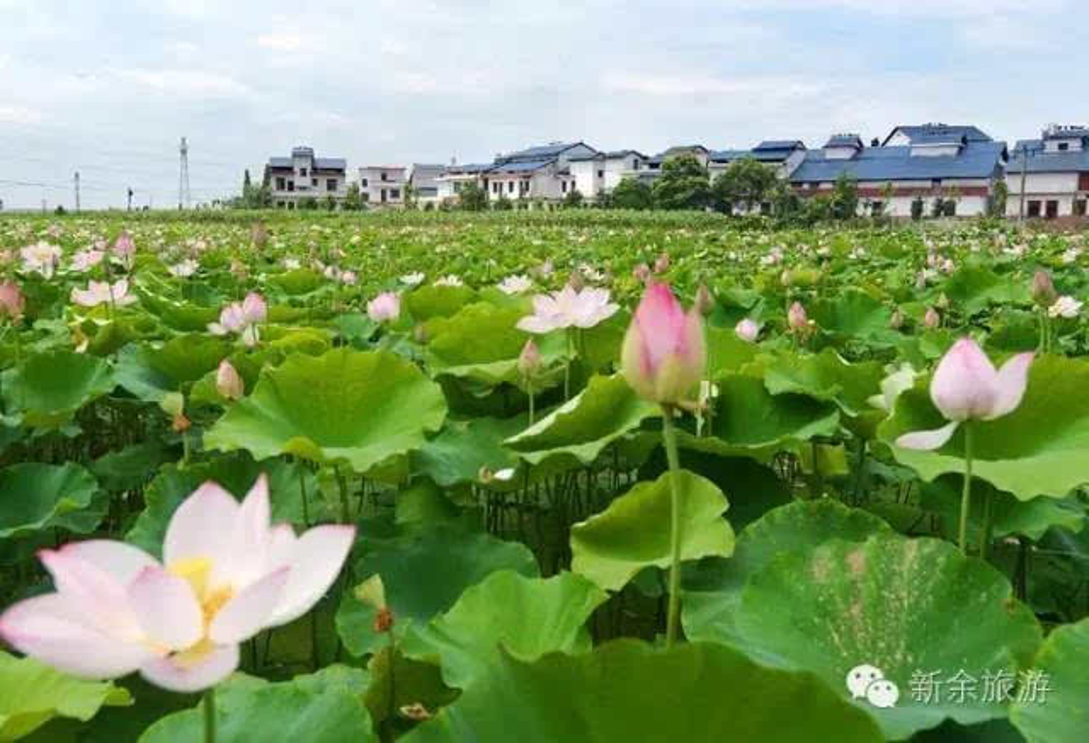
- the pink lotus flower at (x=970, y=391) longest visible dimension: 0.21 m
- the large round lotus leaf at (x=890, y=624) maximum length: 0.39 m
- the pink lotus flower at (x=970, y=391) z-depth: 2.05 m
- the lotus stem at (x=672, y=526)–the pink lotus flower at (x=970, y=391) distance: 0.43 m
